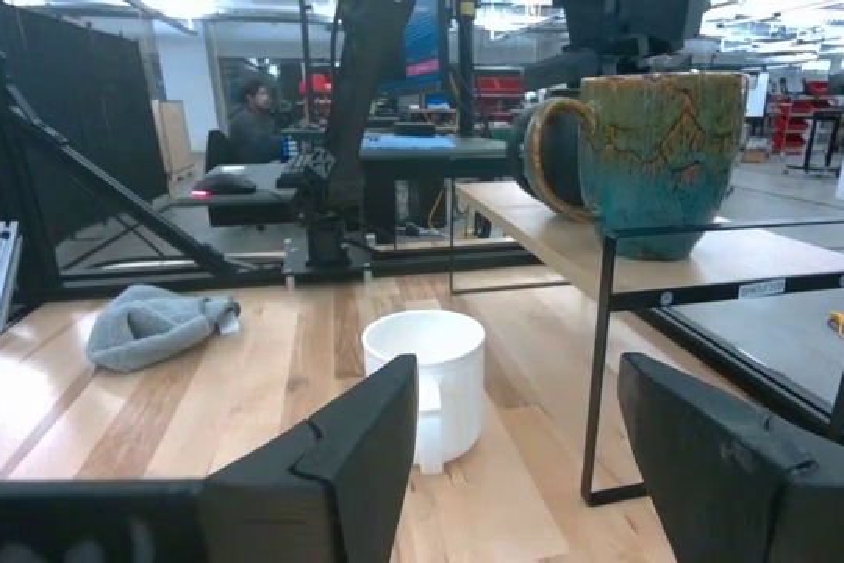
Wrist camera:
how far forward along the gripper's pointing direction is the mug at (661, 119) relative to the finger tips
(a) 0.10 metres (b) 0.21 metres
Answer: b
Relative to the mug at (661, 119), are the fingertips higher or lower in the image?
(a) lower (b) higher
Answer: a
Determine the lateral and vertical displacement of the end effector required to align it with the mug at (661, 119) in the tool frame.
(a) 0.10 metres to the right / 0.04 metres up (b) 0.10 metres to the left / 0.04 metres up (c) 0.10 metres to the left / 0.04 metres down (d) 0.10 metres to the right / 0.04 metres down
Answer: a
